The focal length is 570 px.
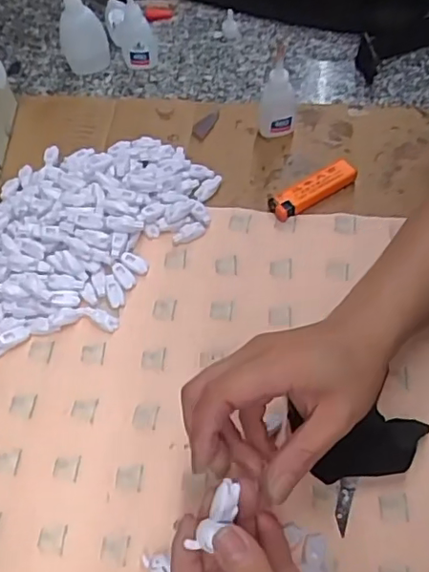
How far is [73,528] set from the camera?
0.372m

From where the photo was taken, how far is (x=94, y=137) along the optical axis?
54.4 centimetres

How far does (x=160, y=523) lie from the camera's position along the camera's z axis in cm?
37.2

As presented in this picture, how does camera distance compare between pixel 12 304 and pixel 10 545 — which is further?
pixel 12 304

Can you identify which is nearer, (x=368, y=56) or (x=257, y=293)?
(x=257, y=293)

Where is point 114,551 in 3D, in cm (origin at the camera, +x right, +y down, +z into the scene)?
(-6.6, 17.4, 36.4)

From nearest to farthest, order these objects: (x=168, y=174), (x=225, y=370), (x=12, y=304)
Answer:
(x=225, y=370) → (x=12, y=304) → (x=168, y=174)

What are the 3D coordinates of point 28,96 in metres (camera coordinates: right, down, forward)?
(-0.186, -0.188, 0.585)

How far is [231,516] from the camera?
28.4 cm

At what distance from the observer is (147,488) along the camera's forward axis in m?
0.385

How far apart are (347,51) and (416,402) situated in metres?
0.367

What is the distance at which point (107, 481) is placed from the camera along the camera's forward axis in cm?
38.8

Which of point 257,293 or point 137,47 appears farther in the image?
point 137,47

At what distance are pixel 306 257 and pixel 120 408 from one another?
0.619 feet

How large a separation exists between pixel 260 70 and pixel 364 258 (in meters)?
0.241

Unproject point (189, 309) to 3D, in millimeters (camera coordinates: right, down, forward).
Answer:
(-20, 19, 451)

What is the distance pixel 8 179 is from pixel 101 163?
9.1 cm

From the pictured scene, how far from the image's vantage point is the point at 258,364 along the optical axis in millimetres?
288

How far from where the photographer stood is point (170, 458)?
0.393m

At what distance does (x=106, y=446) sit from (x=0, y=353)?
112 mm

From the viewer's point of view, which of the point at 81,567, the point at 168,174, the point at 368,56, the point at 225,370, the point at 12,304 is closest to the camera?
the point at 225,370

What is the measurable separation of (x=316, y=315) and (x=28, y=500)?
24.7 cm

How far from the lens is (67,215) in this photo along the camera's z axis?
465 mm
